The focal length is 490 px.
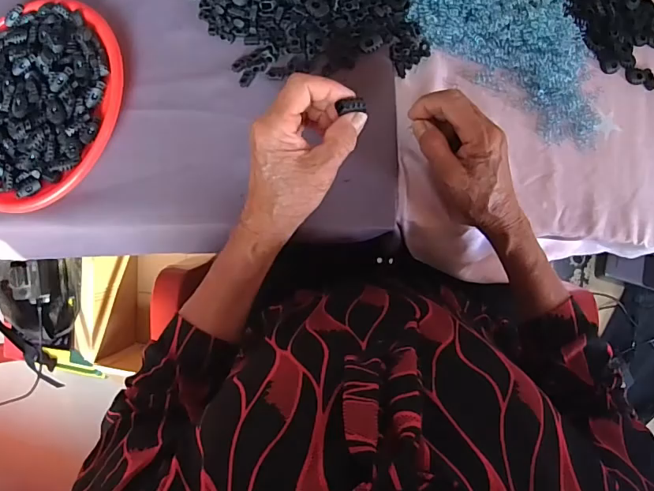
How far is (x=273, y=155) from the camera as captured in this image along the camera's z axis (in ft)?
1.038

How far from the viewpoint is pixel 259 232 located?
33.7 cm

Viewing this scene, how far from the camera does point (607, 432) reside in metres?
0.302

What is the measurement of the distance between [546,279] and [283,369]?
9.29 inches

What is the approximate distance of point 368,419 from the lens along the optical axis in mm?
218

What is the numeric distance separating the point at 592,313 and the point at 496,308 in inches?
4.35

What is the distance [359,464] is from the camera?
0.206 metres

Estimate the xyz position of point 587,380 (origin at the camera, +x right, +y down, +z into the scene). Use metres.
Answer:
(0.223, 0.102, 0.353)

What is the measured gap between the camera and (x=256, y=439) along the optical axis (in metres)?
0.224

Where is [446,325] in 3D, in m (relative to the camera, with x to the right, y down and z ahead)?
(0.086, 0.055, 0.337)

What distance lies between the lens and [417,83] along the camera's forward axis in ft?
1.365

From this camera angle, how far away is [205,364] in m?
0.352

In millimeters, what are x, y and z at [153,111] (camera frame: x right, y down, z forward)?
(-154, -127, 416)

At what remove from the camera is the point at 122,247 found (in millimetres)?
438
